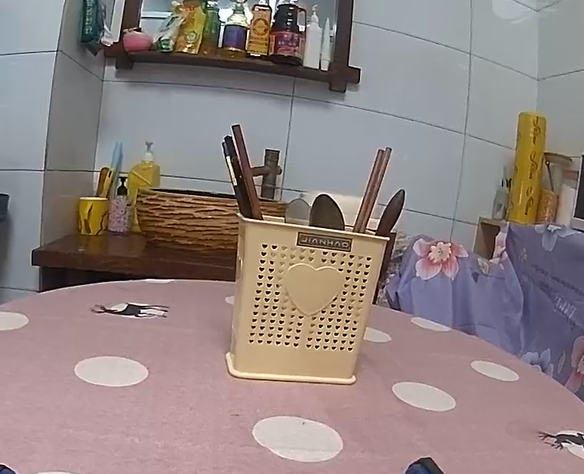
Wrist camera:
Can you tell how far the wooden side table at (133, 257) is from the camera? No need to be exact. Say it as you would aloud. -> ninety-nine centimetres
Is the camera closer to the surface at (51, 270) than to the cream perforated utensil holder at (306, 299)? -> no
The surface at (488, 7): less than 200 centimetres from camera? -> yes
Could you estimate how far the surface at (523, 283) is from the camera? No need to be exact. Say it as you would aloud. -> one hundred twenty-two centimetres
